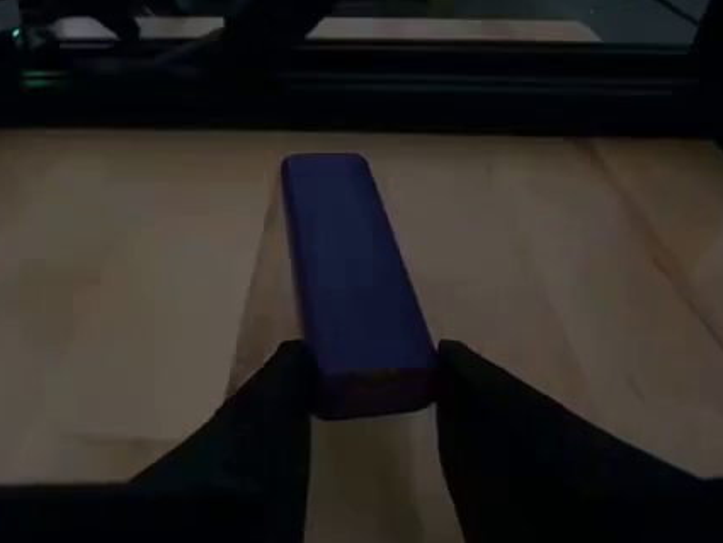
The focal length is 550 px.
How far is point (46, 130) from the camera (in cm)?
26.8
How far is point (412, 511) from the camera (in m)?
0.116
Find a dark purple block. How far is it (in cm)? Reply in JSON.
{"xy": [364, 327], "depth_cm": 10.4}
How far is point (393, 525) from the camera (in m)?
0.114
